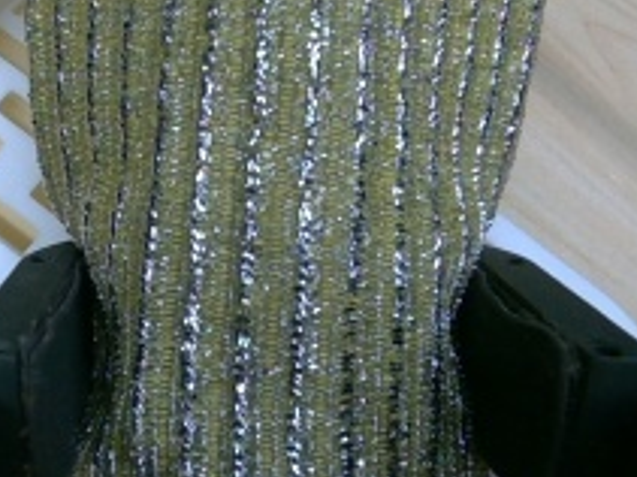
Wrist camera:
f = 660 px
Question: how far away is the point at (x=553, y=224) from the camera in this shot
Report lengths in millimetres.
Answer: around 165 mm

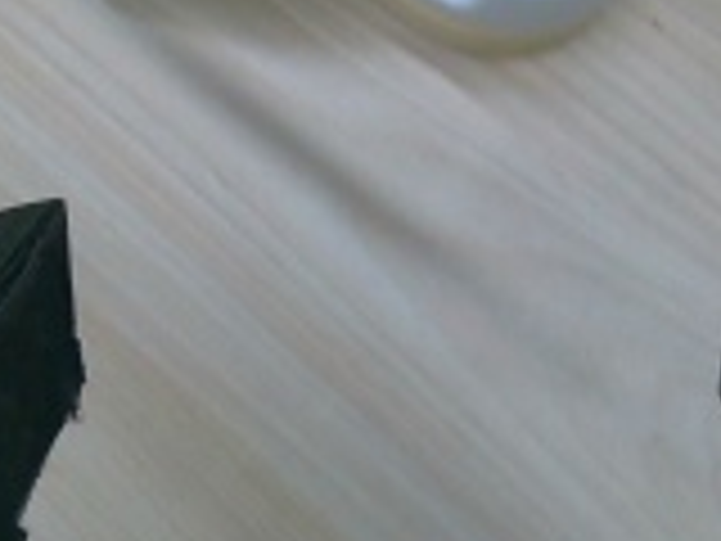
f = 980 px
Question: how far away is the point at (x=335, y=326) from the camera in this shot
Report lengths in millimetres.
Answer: around 209 mm

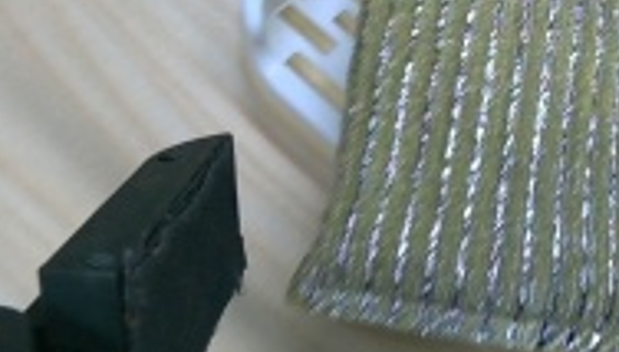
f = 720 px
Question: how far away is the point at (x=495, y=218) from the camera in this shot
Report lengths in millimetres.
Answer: around 151 mm

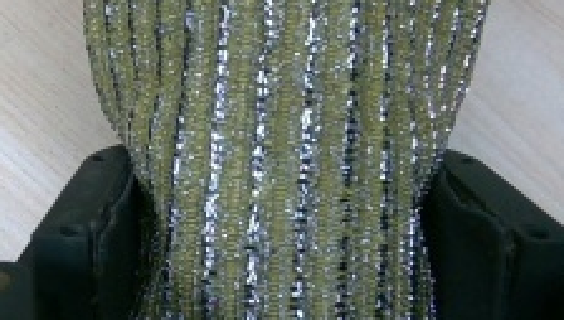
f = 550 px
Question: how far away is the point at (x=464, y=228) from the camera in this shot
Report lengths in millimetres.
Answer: around 81 mm

